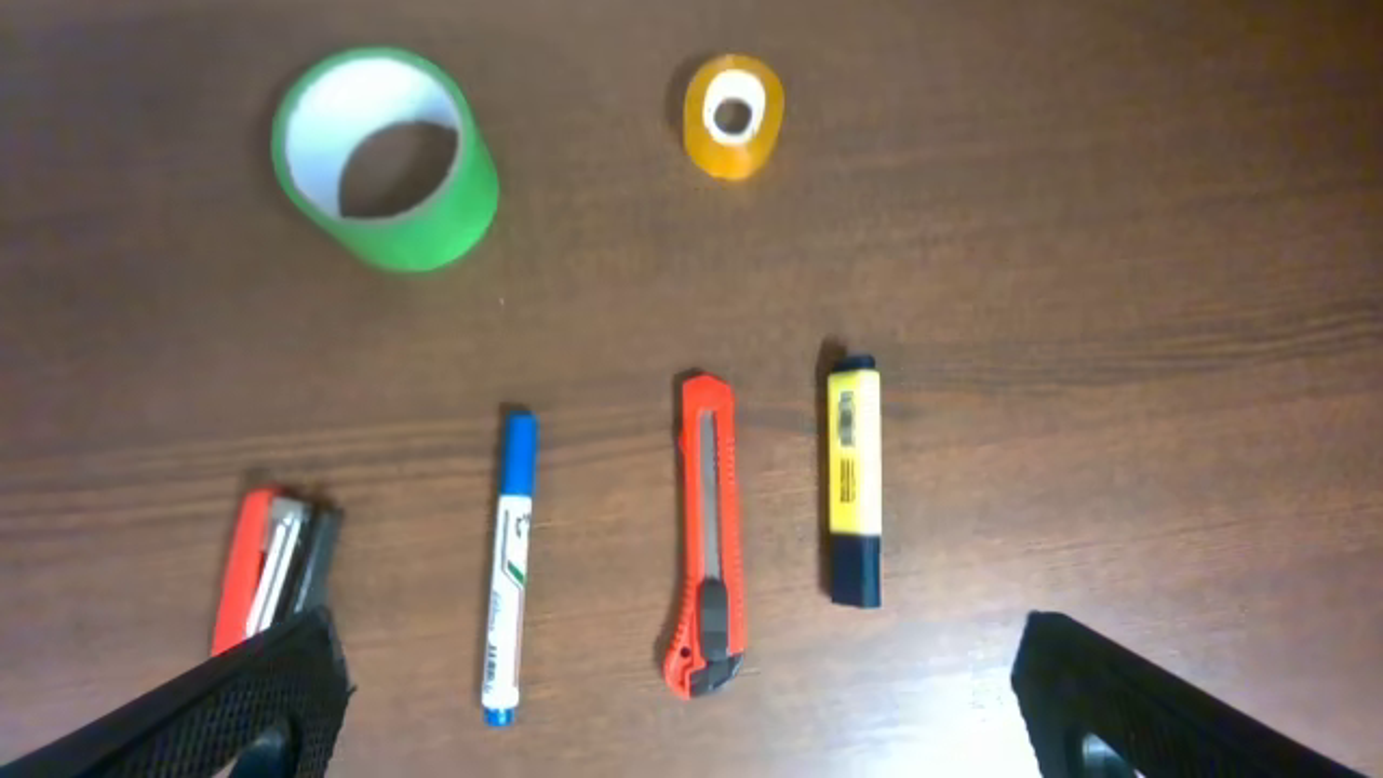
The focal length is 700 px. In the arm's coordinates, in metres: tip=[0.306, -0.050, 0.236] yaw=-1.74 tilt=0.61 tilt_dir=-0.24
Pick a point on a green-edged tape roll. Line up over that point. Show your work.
Green-edged tape roll: pixel (372, 87)
Going straight down, the gripper lands at: (663, 552)
Gap right in the image ≈ -0.142 m
Gap up in the image ≈ 0.218 m
Image right, in the arm's axes = (cos(yaw), sin(yaw)) = (cos(-1.74), sin(-1.74)) = (-0.168, -0.986)
Image up, in the arm's axes = (-sin(yaw), cos(yaw)) = (0.986, -0.168)
Move = gap right × image right + gap up × image up = -0.142 × (-0.168, -0.986) + 0.218 × (0.986, -0.168) = (0.239, 0.103) m
Target = tip + move = (0.306, -0.050) + (0.239, 0.103) = (0.545, 0.053) m
Distance to move = √(0.239² + 0.103²) = 0.260 m
Already lined up (within 0.02 m)? 0.260 ≥ 0.02, so no
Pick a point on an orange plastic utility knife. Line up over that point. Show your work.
Orange plastic utility knife: pixel (703, 660)
Going straight down, the gripper lands at: (663, 552)
Gap right in the image ≈ 0.018 m
Gap up in the image ≈ -0.047 m
Image right, in the arm's axes = (cos(yaw), sin(yaw)) = (cos(-1.74), sin(-1.74)) = (-0.168, -0.986)
Image up, in the arm's axes = (-sin(yaw), cos(yaw)) = (0.986, -0.168)
Move = gap right × image right + gap up × image up = 0.018 × (-0.168, -0.986) + (-0.047) × (0.986, -0.168) = (-0.049, -0.010) m
Target = tip + move = (0.306, -0.050) + (-0.049, -0.010) = (0.257, -0.060) m
Distance to move = √((-0.049)² + (-0.010)²) = 0.050 m
Already lined up (within 0.02 m)? 0.050 ≥ 0.02, so no
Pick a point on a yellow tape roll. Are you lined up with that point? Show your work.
Yellow tape roll: pixel (731, 109)
Going straight down, the gripper lands at: (663, 552)
Gap right in the image ≈ 0.034 m
Gap up in the image ≈ 0.231 m
Image right, in the arm's axes = (cos(yaw), sin(yaw)) = (cos(-1.74), sin(-1.74)) = (-0.168, -0.986)
Image up, in the arm's axes = (-sin(yaw), cos(yaw)) = (0.986, -0.168)
Move = gap right × image right + gap up × image up = 0.034 × (-0.168, -0.986) + 0.231 × (0.986, -0.168) = (0.222, -0.072) m
Target = tip + move = (0.306, -0.050) + (0.222, -0.072) = (0.528, -0.122) m
Distance to move = √(0.222² + (-0.072)²) = 0.233 m
Lined up (within 0.02 m)? 0.233 ≥ 0.02, so no
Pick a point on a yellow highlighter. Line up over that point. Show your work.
Yellow highlighter: pixel (852, 381)
Going straight down, the gripper lands at: (663, 552)
Gap right in the image ≈ 0.088 m
Gap up in the image ≈ 0.081 m
Image right, in the arm's axes = (cos(yaw), sin(yaw)) = (cos(-1.74), sin(-1.74)) = (-0.168, -0.986)
Image up, in the arm's axes = (-sin(yaw), cos(yaw)) = (0.986, -0.168)
Move = gap right × image right + gap up × image up = 0.088 × (-0.168, -0.986) + 0.081 × (0.986, -0.168) = (0.065, -0.100) m
Target = tip + move = (0.306, -0.050) + (0.065, -0.100) = (0.371, -0.150) m
Distance to move = √(0.065² + (-0.100)²) = 0.119 m
Already lined up (within 0.02 m)? 0.119 ≥ 0.02, so no
